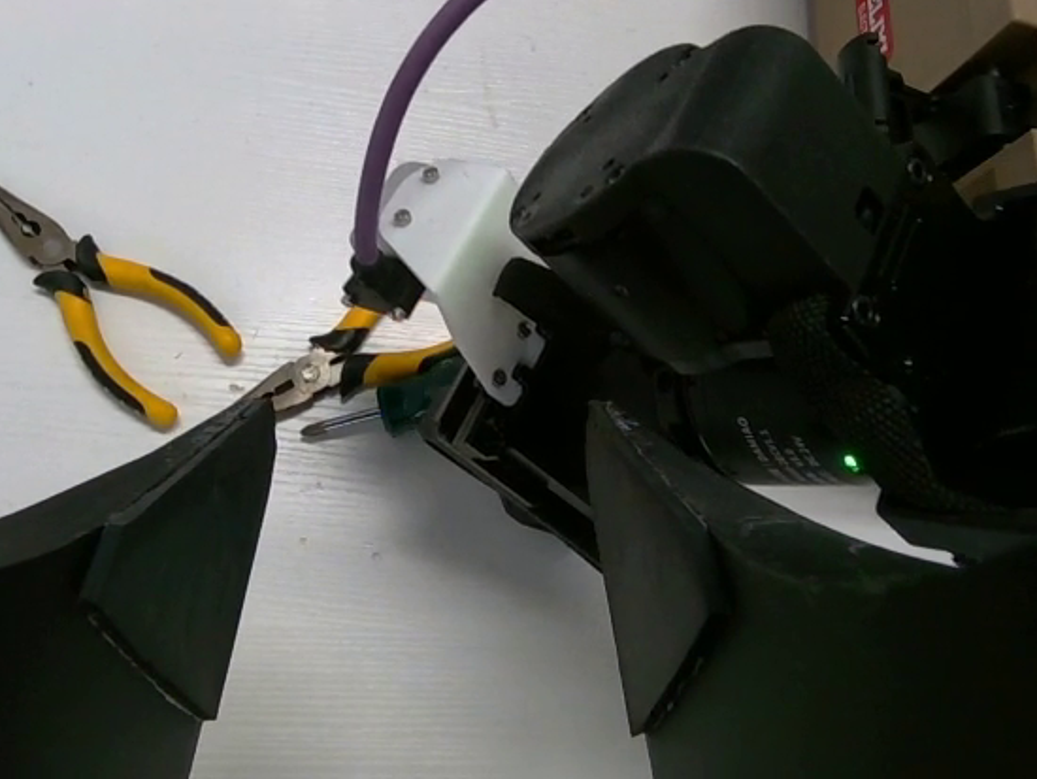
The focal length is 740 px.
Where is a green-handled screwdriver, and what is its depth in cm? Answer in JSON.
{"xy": [406, 400], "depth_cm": 34.6}
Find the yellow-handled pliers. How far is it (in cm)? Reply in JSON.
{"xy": [66, 259], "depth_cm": 35.7}
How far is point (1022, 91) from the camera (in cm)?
28.7
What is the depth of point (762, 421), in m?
0.182
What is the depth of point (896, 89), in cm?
30.1
